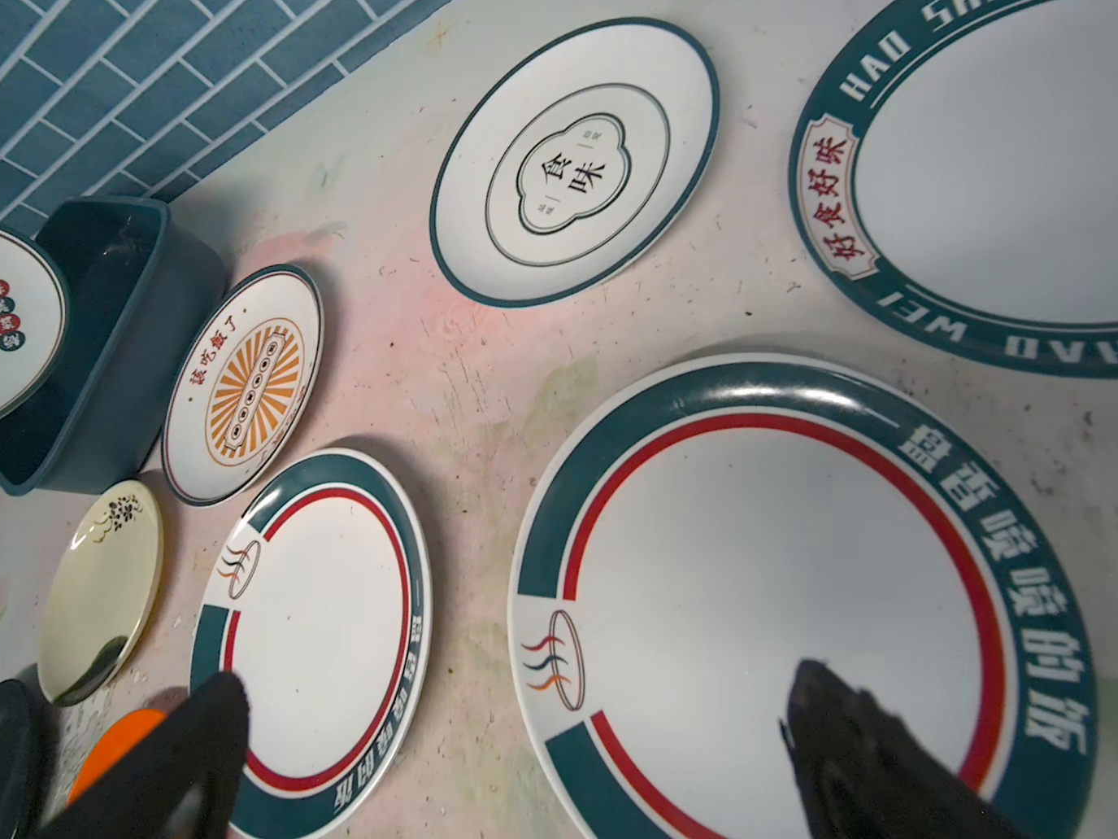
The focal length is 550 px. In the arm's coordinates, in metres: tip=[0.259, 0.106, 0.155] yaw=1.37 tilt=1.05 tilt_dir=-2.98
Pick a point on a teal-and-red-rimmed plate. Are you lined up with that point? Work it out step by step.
Teal-and-red-rimmed plate: pixel (763, 522)
Where the gripper would land if lowered vertically: (709, 687)
Gap right in the picture ≈ 0.030 m
Gap up in the picture ≈ 0.054 m
Picture right, in the arm's axes = (cos(yaw), sin(yaw)) = (cos(1.37), sin(1.37)) = (0.199, 0.980)
Picture up, in the arm's axes = (-sin(yaw), cos(yaw)) = (-0.980, 0.199)
Move = gap right * picture right + gap up * picture up = 0.030 * (0.199, 0.980) + 0.054 * (-0.980, 0.199) = (-0.047, 0.040) m
Target = tip + move = (0.259, 0.106) + (-0.047, 0.040) = (0.212, 0.146) m
Length of the move = sqrt((-0.047)^2 + 0.040^2) = 0.062 m
Lined up (within 0.02 m)? 0.062 >= 0.02, so no
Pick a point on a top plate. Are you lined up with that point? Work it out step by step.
Top plate: pixel (1033, 151)
Where the gripper would land if lowered vertically: (709, 687)
Gap right in the picture ≈ 0.153 m
Gap up in the picture ≈ 0.171 m
Picture right, in the arm's axes = (cos(yaw), sin(yaw)) = (cos(1.37), sin(1.37)) = (0.199, 0.980)
Picture up, in the arm's axes = (-sin(yaw), cos(yaw)) = (-0.980, 0.199)
Move = gap right * picture right + gap up * picture up = 0.153 * (0.199, 0.980) + 0.171 * (-0.980, 0.199) = (-0.137, 0.184) m
Target = tip + move = (0.259, 0.106) + (-0.137, 0.184) = (0.122, 0.290) m
Length of the move = sqrt((-0.137)^2 + 0.184^2) = 0.229 m
Lined up (within 0.02 m)? 0.229 >= 0.02, so no
